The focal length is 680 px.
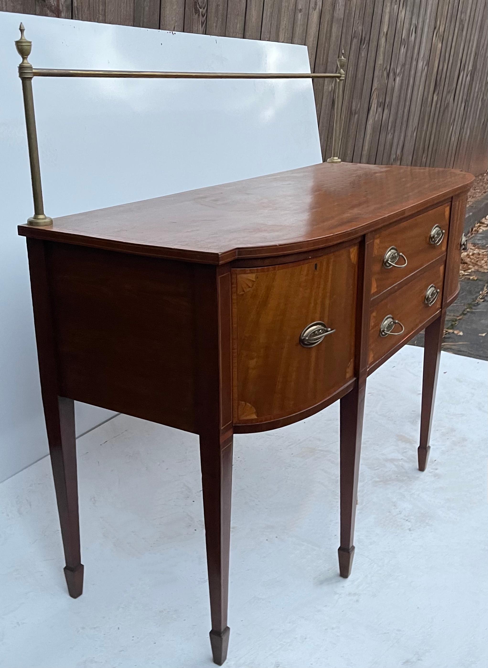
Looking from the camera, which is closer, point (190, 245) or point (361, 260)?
point (190, 245)

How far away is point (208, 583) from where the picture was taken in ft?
5.09

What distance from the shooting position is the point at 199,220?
1.42 metres

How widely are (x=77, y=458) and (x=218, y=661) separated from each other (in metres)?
0.92

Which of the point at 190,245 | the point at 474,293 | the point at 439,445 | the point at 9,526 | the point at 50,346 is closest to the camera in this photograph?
the point at 190,245

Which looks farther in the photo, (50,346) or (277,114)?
(277,114)

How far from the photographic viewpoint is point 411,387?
8.95 feet

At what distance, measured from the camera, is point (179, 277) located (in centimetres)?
119

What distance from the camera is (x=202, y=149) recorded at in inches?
98.0

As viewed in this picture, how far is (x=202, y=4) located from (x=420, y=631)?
221 centimetres

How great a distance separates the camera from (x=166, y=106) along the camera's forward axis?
2314mm

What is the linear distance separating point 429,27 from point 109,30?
3537mm

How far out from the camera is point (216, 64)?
253 centimetres

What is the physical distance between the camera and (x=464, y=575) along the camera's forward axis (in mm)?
1714

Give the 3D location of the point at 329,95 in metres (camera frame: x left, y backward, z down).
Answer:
(-0.44, -3.51, -1.23)

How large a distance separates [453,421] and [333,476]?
0.61 m

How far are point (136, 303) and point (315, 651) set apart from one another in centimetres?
84

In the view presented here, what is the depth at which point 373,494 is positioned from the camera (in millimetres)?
2045

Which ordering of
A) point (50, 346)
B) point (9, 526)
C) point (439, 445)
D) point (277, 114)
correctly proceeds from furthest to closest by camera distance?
point (277, 114)
point (439, 445)
point (9, 526)
point (50, 346)

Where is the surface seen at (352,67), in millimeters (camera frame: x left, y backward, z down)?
(-603, -3775, -1475)

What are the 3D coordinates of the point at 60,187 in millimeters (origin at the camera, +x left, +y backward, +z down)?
(543, -2014, -434)

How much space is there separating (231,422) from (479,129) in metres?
7.09

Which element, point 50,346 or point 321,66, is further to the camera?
point 321,66
